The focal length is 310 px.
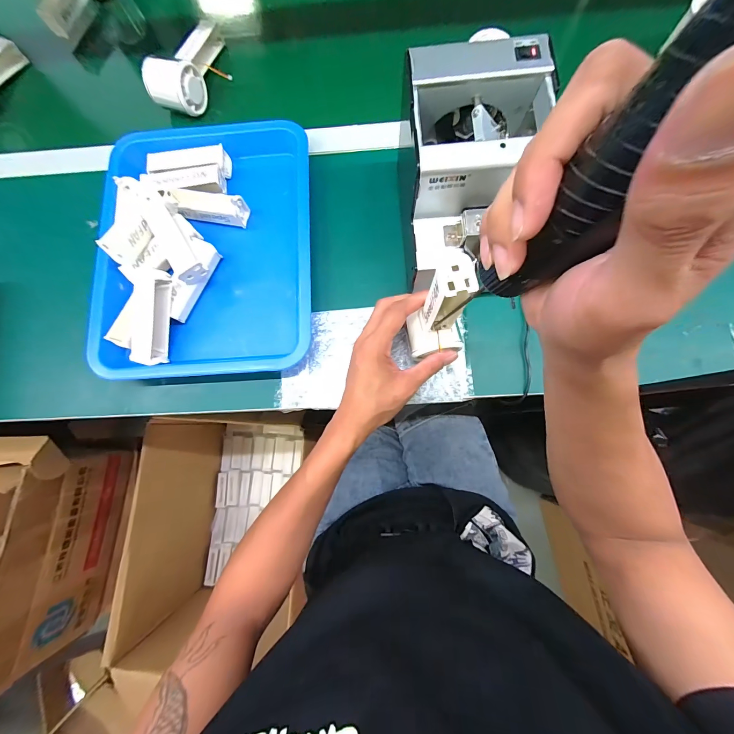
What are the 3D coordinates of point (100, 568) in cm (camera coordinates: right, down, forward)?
(-60.4, 45.6, 70.6)

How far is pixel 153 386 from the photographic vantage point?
1.232ft

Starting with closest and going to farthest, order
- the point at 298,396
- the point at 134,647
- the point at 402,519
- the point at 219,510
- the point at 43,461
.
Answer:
the point at 298,396
the point at 402,519
the point at 43,461
the point at 134,647
the point at 219,510

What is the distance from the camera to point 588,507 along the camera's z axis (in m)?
0.26

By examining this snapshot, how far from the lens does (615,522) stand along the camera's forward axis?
248 millimetres

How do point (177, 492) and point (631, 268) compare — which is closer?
point (631, 268)

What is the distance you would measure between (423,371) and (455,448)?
0.661 ft

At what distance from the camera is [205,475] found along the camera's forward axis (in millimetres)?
917

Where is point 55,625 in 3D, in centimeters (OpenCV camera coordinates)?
(-61.9, 51.5, 61.9)

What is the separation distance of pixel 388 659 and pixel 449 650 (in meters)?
0.05

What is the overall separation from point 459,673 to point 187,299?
44.6cm

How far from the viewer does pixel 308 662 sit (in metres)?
0.23

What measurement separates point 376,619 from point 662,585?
217 mm

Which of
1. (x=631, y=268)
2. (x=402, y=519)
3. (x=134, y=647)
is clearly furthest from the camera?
(x=134, y=647)

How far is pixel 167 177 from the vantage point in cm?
41.1

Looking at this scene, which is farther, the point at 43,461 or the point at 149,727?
the point at 43,461

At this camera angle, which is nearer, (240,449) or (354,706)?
(354,706)

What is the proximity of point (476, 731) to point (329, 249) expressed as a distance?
0.45 meters

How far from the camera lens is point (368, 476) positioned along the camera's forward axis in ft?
1.59

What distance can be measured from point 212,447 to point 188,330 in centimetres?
67.3

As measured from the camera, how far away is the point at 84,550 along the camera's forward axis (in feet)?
2.15

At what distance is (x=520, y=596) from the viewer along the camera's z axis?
0.914 ft

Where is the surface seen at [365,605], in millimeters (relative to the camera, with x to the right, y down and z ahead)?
(-2, 224, 292)
